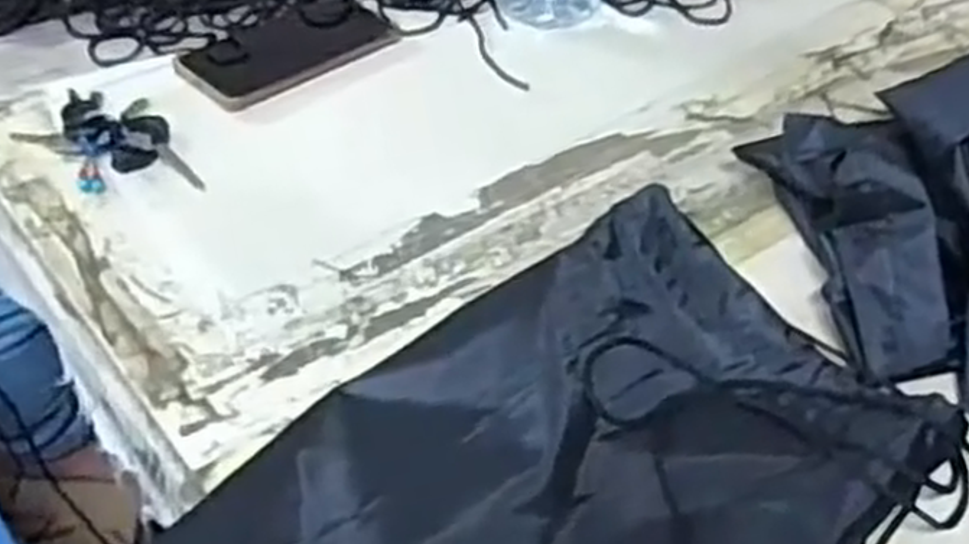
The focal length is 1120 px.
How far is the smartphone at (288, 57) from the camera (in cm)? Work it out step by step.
Edges: (197, 88), (377, 13)
True size across the view ≈ 14.7 cm
Apparent size = √((377 - 197)² + (88 - 13)²) = 195 px
Distance = focal length · true size / apparent size = 1120 · 14.7 / 195 = 84.4 cm
